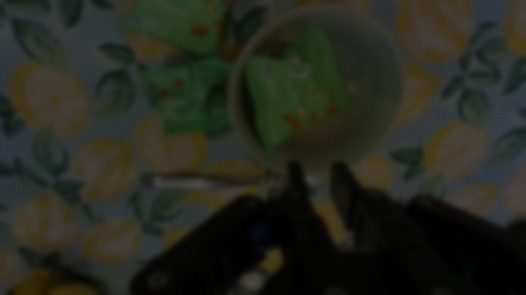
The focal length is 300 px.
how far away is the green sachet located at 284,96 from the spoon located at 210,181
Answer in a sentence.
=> Taking depth into account, the spoon located at 210,181 and the green sachet located at 284,96 are 144 millimetres apart.
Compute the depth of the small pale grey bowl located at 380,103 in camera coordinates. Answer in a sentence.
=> The distance from the camera to the small pale grey bowl located at 380,103 is 269 millimetres.
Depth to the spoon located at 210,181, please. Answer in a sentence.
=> The image puts the spoon located at 210,181 at a depth of 343 millimetres.
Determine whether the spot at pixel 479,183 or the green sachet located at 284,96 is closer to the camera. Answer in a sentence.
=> In the depth comparison of the spot at pixel 479,183 and the green sachet located at 284,96, the closer one is the green sachet located at 284,96.
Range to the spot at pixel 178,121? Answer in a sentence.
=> The camera is separated from the spot at pixel 178,121 by 302 millimetres.
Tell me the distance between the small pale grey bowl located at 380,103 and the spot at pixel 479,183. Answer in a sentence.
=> The distance from the small pale grey bowl located at 380,103 to the spot at pixel 479,183 is 214 millimetres.
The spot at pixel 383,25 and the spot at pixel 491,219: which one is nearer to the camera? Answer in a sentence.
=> In the depth comparison of the spot at pixel 383,25 and the spot at pixel 491,219, the closer one is the spot at pixel 383,25.
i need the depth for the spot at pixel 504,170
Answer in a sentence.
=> The depth at the spot at pixel 504,170 is 370 millimetres.
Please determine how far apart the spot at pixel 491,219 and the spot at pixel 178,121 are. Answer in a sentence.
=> The distance of the spot at pixel 491,219 from the spot at pixel 178,121 is about 421 millimetres.
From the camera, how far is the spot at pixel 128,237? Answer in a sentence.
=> The distance from the camera to the spot at pixel 128,237 is 380 millimetres.
